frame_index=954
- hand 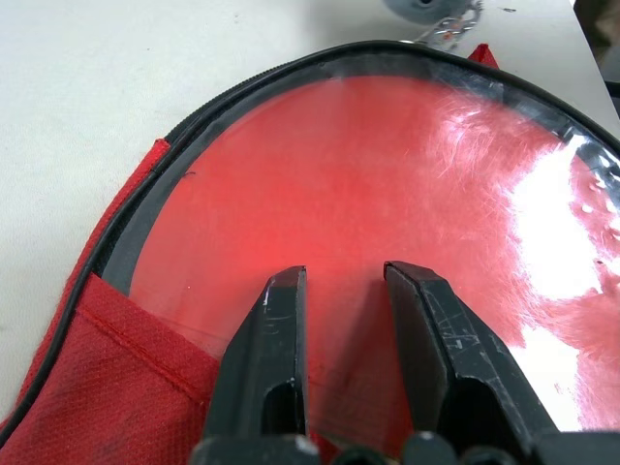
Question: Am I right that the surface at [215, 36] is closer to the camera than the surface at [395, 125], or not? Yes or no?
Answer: no

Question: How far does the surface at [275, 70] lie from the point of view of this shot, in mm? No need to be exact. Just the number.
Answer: 142

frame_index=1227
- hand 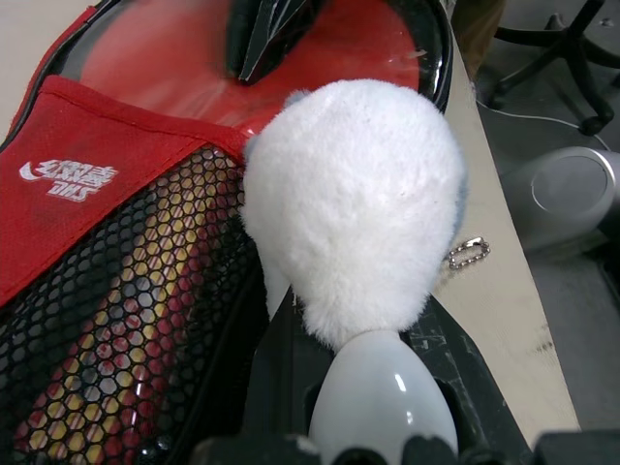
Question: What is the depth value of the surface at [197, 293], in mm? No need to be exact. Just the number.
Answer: 104

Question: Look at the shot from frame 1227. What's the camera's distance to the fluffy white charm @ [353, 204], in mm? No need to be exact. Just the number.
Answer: 63

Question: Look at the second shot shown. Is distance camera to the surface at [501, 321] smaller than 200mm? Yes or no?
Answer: yes

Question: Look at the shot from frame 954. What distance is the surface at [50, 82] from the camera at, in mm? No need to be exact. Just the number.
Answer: 156

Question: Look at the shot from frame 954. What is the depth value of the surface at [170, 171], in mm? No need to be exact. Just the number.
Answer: 115

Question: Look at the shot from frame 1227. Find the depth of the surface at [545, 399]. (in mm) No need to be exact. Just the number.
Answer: 116

